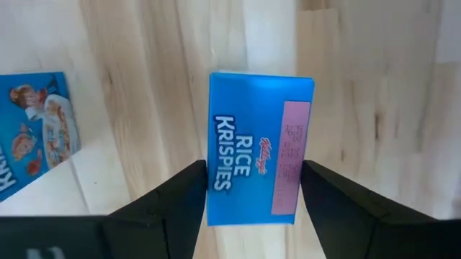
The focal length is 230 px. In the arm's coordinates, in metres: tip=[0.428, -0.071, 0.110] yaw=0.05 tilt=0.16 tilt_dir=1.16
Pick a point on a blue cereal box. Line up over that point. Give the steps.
Blue cereal box: at (259, 147)
Where the gripper would land: (255, 170)
Offset right in the picture ≈ 0.001 m
Offset up in the picture ≈ 0.013 m
Picture right, in the arm's axes = (cos(yaw), sin(yaw)) = (cos(0.05), sin(0.05)) = (0.999, 0.050)
Picture up, in the arm's axes = (-sin(yaw), cos(yaw)) = (-0.050, 0.999)
Move = offset right × picture right + offset up × picture up = 0.001 × (0.999, 0.050) + 0.013 × (-0.050, 0.999) = (0.000, 0.013) m
Goal = tip + move = (0.428, -0.071) + (0.000, 0.013) = (0.428, -0.058) m
Length of the move = √(0.000² + 0.013²) = 0.013 m
Lined up before the move (within 0.02 m)? 0.013 < 0.02, so yes
